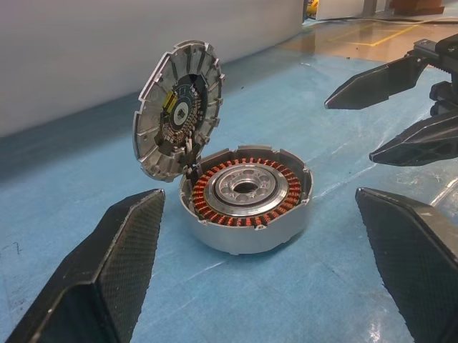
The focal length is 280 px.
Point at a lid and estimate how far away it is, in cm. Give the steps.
Position in the image: (175, 121)
Edge pixels: (145, 171), (212, 47)
Span in the image = sqrt((212 - 145)**2 + (171 - 47)**2) = 141 px
True span ~ 8.9 cm
Depth = focal length * true span / span in the image = 280 * 8.9 / 141 = 17.7 cm
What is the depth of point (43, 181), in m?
0.304
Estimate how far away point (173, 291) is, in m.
0.177
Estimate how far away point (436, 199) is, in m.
0.217
